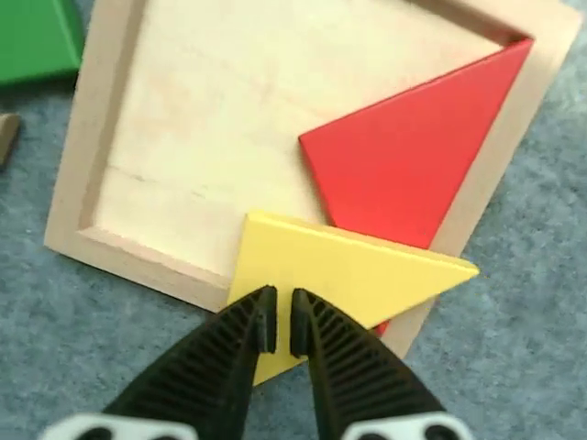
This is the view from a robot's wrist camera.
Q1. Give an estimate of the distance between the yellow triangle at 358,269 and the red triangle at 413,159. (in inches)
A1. 1.4 in or so.

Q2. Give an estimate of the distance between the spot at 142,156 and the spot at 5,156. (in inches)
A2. 1.8 in or so.

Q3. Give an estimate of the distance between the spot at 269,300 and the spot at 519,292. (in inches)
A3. 3.3 in or so.

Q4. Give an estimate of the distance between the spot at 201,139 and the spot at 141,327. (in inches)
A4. 2.7 in or so.

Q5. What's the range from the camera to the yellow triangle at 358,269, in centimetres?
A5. It's roughly 12.0 cm from the lens.

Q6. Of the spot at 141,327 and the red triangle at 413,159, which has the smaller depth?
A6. It's the red triangle at 413,159.

